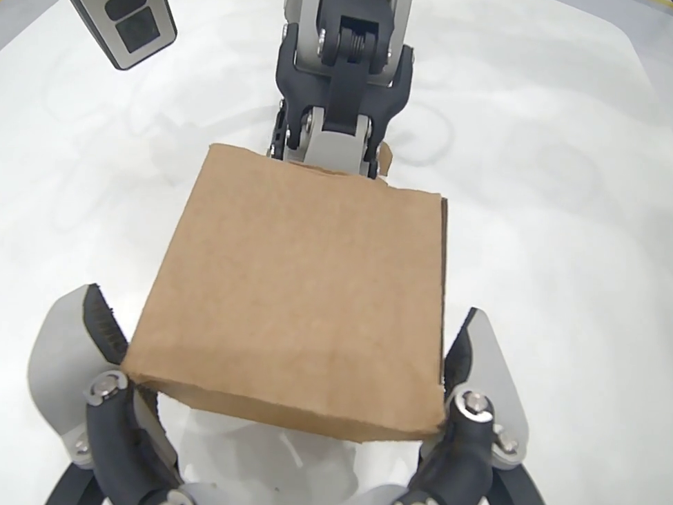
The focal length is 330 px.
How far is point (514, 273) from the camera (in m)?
0.20
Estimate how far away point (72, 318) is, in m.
0.09
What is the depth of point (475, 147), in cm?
24.3
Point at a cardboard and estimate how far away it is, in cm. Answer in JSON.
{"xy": [293, 305], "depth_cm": 9.3}
